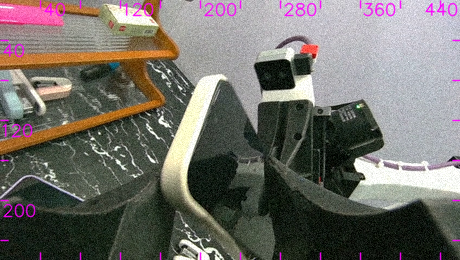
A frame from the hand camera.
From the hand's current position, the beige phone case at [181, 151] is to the left.
